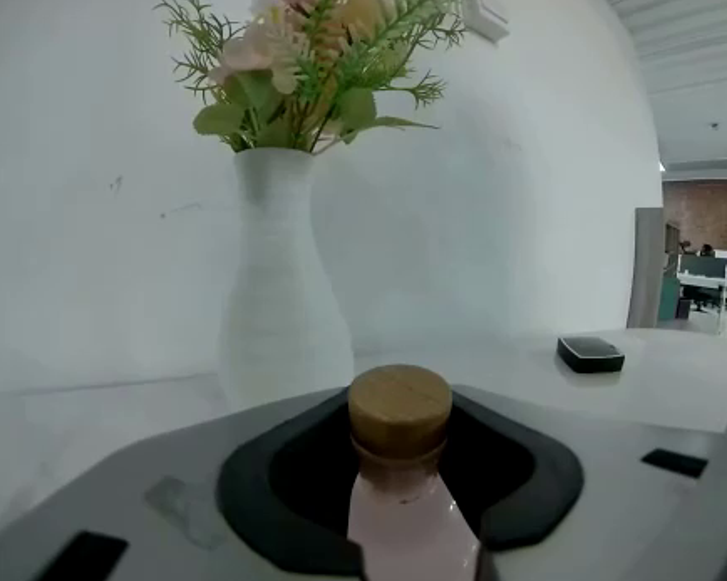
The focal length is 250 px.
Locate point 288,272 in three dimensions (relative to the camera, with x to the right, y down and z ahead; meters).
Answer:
(-0.046, -0.011, 0.155)

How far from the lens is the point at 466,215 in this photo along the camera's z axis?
34.3 cm

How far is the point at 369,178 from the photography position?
0.284 m

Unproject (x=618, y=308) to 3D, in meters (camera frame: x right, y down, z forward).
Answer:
(0.956, 0.096, 0.690)

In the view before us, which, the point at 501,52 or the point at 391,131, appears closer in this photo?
the point at 391,131

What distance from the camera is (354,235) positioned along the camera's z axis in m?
0.291

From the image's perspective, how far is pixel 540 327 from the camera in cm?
46.3

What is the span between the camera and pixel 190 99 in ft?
0.650

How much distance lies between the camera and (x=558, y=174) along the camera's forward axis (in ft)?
1.365

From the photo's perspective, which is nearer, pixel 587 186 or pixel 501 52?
pixel 501 52

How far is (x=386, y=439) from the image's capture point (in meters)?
0.074

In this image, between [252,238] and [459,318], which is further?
[459,318]

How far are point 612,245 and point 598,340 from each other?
2.081 feet

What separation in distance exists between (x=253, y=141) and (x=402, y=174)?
214 millimetres

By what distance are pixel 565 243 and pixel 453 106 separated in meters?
0.398

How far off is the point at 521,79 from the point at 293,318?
22.93 inches

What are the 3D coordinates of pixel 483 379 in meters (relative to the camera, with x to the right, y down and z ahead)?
(0.122, 0.094, 0.240)

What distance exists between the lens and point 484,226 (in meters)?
0.359

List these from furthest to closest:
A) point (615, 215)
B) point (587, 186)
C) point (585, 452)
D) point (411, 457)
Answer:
point (615, 215), point (587, 186), point (585, 452), point (411, 457)

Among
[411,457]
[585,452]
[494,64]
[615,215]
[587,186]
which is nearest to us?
[411,457]

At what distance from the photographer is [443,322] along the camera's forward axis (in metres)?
0.359

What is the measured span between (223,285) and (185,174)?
12.1cm

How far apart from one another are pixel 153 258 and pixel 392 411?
275mm
